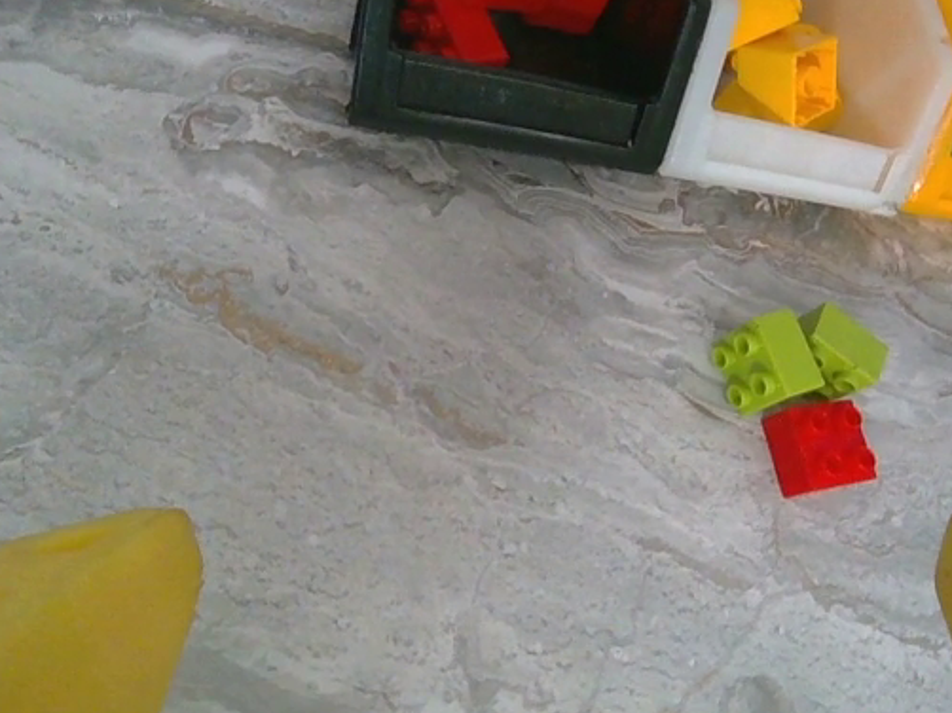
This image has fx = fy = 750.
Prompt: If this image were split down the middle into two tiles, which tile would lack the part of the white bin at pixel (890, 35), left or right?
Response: left

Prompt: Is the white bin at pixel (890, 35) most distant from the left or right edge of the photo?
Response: left

